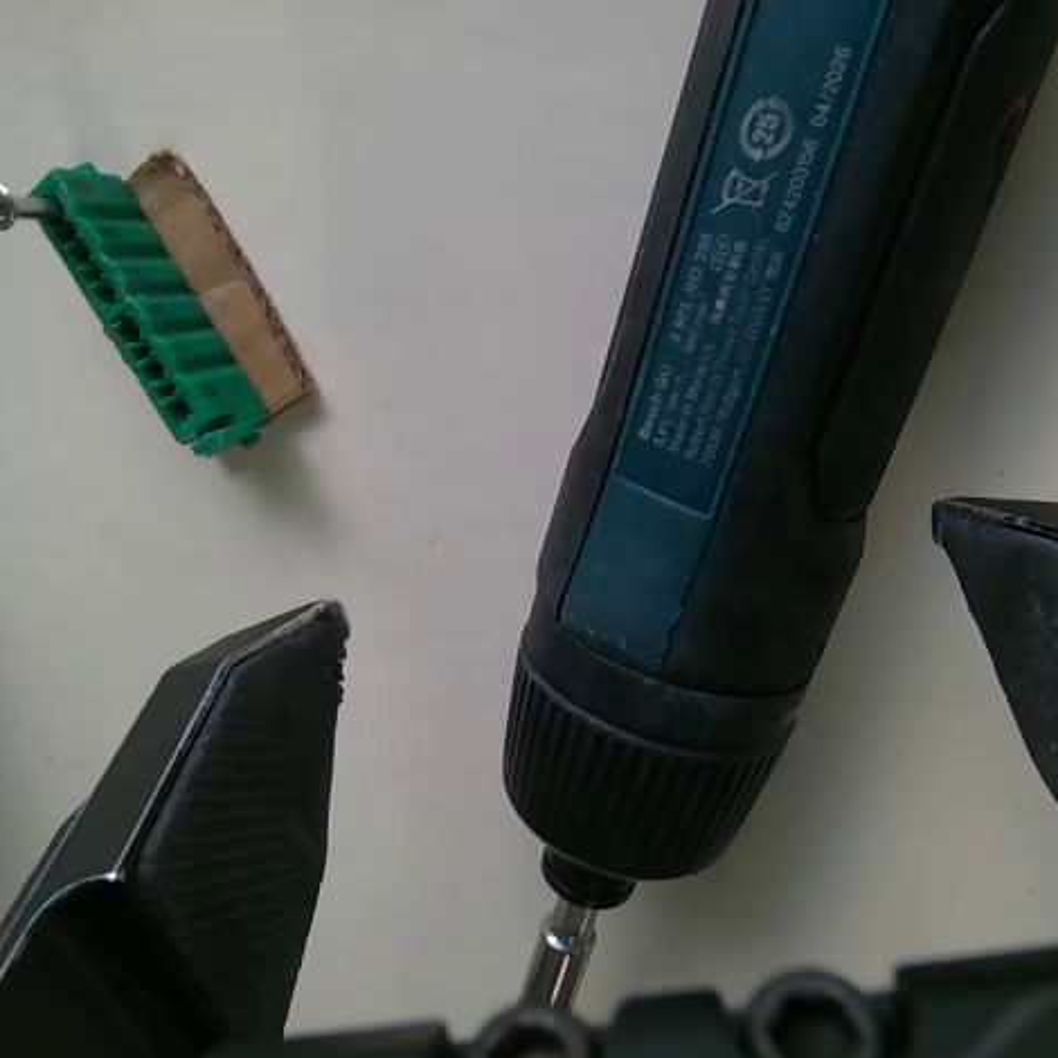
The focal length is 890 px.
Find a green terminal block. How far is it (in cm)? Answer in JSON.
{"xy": [104, 237], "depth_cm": 12.3}
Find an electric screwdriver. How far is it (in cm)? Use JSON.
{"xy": [845, 129], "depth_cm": 8.2}
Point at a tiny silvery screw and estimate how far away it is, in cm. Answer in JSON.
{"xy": [3, 208], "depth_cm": 12.0}
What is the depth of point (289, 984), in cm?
7.9
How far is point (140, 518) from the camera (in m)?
0.15
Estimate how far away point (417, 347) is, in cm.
12.8
